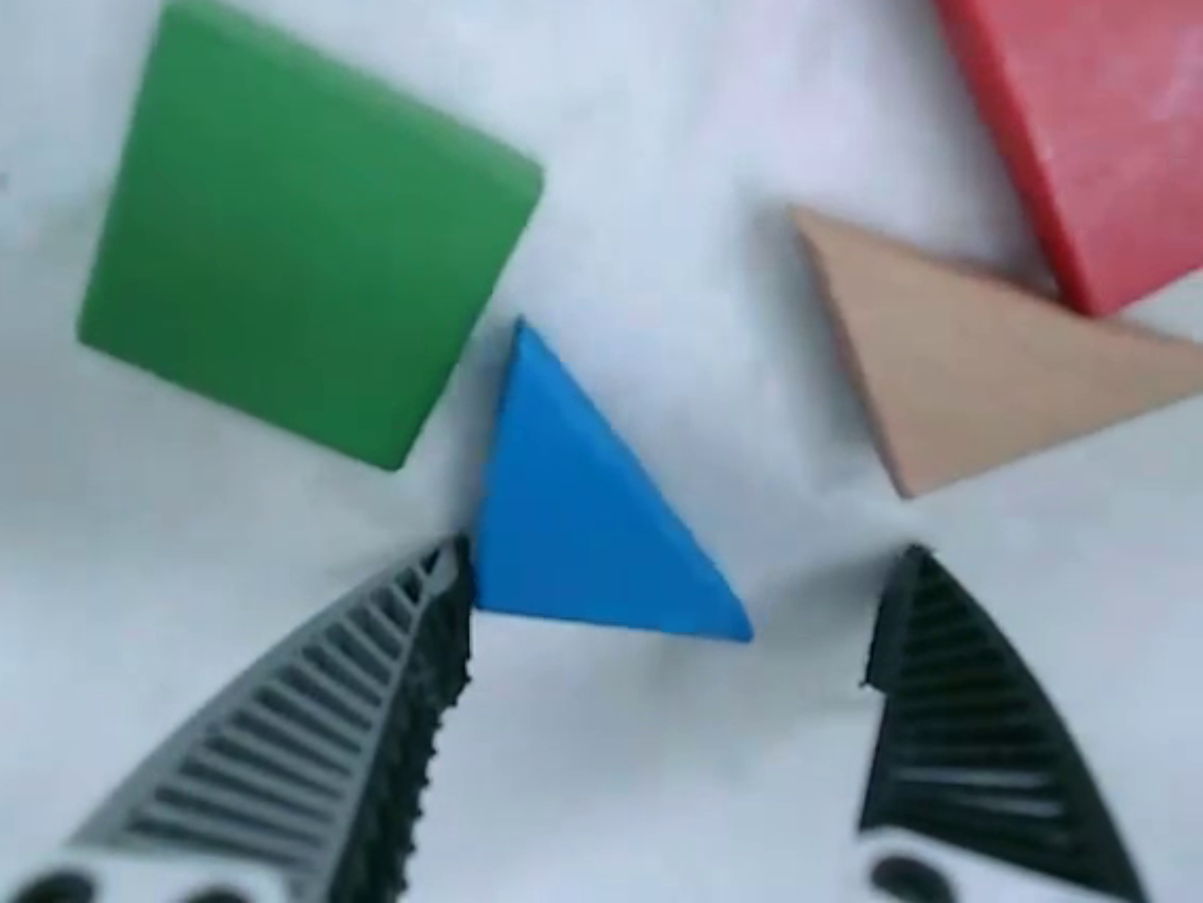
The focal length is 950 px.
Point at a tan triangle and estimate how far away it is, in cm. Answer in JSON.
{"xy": [969, 364], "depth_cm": 10.0}
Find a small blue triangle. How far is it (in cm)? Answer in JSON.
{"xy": [580, 510], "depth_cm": 11.3}
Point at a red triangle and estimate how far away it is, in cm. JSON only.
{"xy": [1077, 79], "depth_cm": 8.7}
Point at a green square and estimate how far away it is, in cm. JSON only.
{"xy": [305, 229], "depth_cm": 9.4}
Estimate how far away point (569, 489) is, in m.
0.111
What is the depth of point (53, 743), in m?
0.140
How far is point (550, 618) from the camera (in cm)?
12.0
